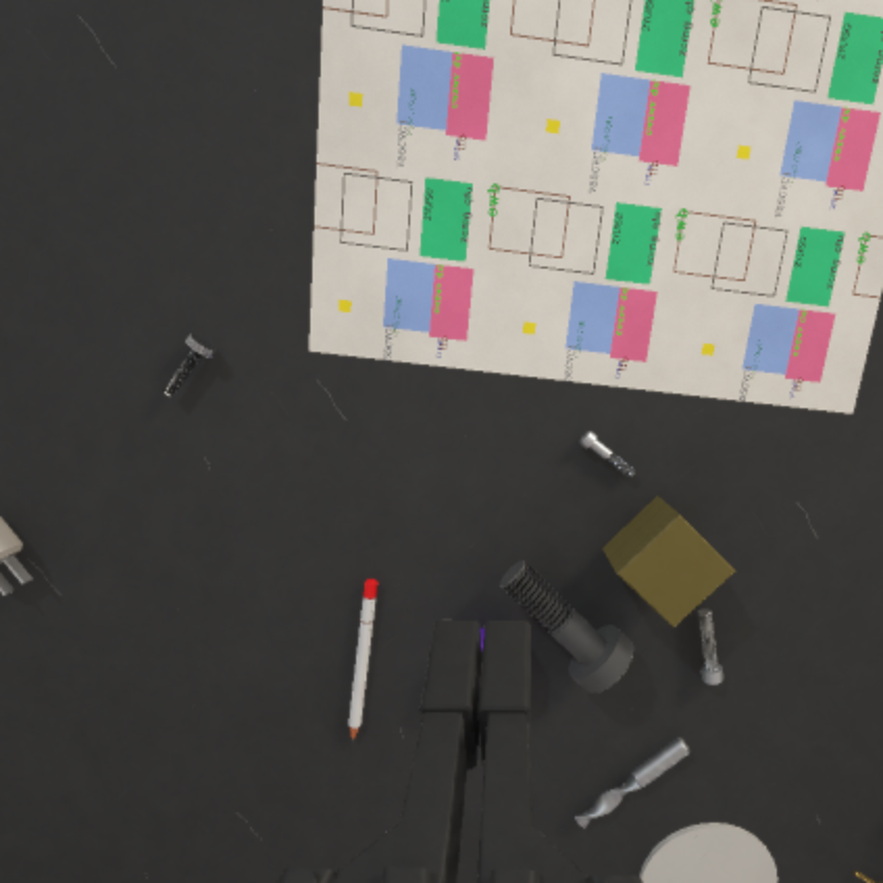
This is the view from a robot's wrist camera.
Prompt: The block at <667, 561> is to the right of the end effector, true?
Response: Yes

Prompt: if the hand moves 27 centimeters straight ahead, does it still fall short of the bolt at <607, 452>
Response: No

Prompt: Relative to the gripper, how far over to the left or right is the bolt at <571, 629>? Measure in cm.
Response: right: 3.6

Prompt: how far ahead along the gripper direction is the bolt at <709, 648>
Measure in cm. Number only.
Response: 15.3

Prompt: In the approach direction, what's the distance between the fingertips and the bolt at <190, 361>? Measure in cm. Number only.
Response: 20.0

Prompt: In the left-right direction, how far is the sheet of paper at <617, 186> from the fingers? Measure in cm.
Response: right: 5.3

